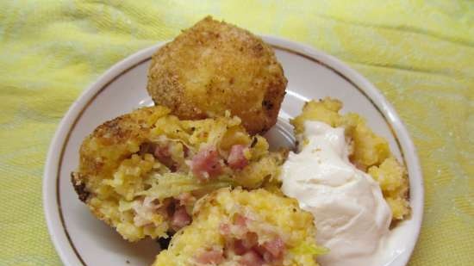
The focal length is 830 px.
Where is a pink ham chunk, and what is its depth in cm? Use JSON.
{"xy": [206, 163], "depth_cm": 32.9}
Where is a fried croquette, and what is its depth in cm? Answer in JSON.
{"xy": [165, 168], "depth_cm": 33.6}
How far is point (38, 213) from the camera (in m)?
0.367
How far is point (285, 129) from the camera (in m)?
0.393
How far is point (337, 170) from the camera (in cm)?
34.4
